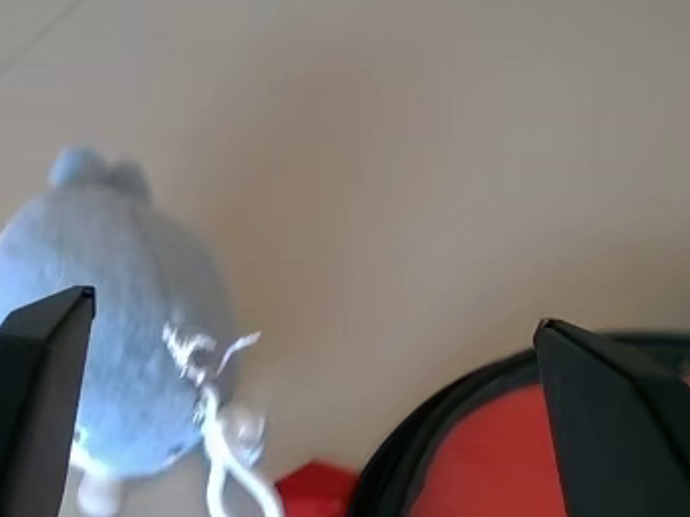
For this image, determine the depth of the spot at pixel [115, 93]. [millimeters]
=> 390 mm
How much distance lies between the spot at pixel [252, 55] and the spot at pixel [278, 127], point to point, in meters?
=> 0.063 m
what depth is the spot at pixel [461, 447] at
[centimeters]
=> 24.0 cm
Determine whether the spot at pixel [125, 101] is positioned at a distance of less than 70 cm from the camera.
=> yes
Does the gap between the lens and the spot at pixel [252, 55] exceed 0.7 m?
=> no
